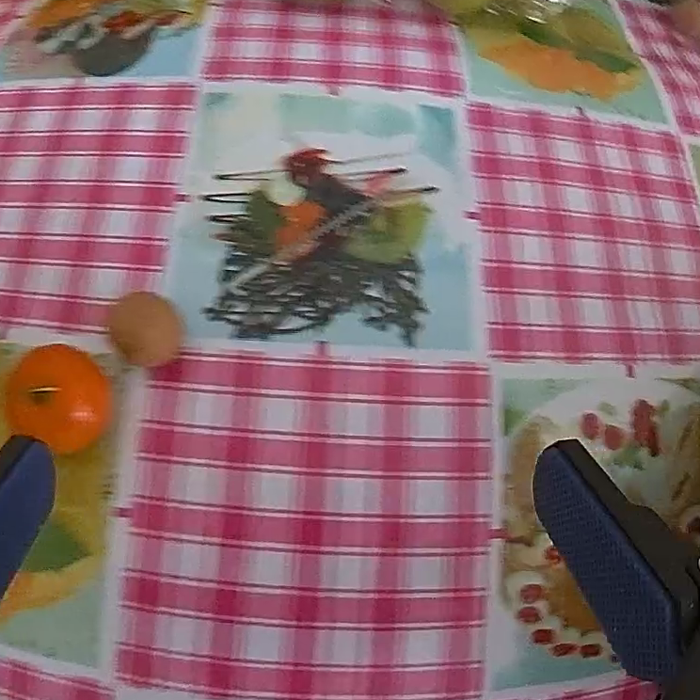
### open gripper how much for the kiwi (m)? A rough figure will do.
0.03 metres

